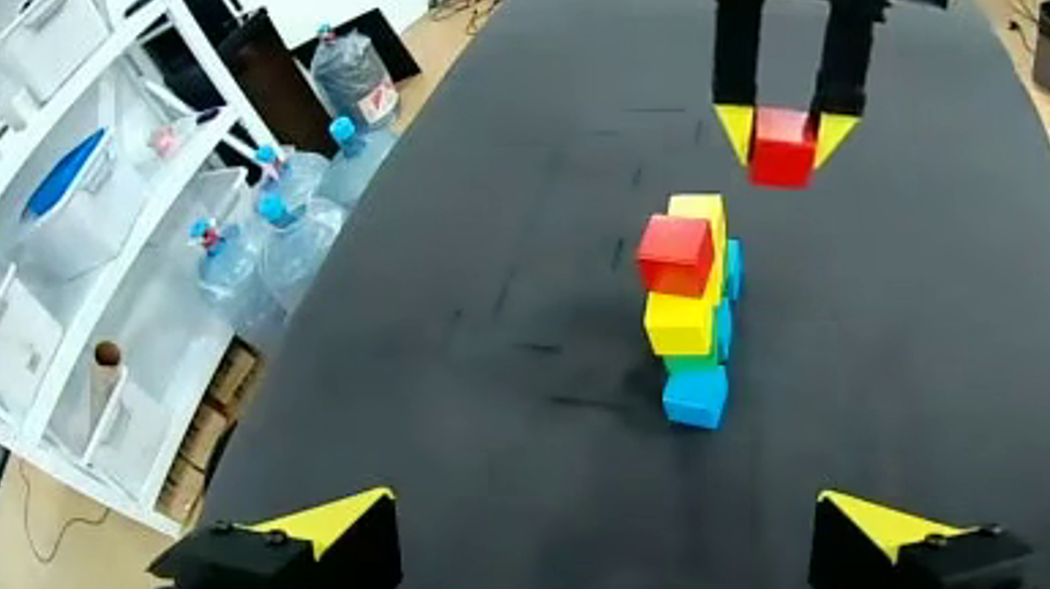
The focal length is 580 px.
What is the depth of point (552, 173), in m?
0.52
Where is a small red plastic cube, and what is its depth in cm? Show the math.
Location: (675, 252)
Edge pixels: (671, 292), (679, 218)
Span in the image = √((679 − 671)² + (292 − 218)²) = 74 px
Physical span ≈ 3.6 cm
Depth = focal length × physical span ÷ span in the image = 580 × 3.6 ÷ 74 = 28.2 cm
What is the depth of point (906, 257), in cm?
37.4
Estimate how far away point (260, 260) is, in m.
1.22
